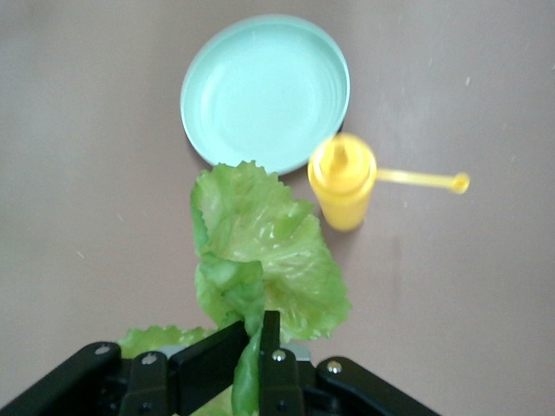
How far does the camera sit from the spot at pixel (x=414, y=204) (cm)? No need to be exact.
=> The spot at pixel (x=414, y=204) sits about 35 cm away.
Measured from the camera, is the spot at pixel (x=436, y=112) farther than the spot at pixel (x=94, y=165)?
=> No
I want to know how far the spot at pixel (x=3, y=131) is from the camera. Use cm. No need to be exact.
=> Somewhere near 48 cm.
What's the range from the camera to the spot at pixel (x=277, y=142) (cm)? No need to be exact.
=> It's roughly 39 cm from the lens.
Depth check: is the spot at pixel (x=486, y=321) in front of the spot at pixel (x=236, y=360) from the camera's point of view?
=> No
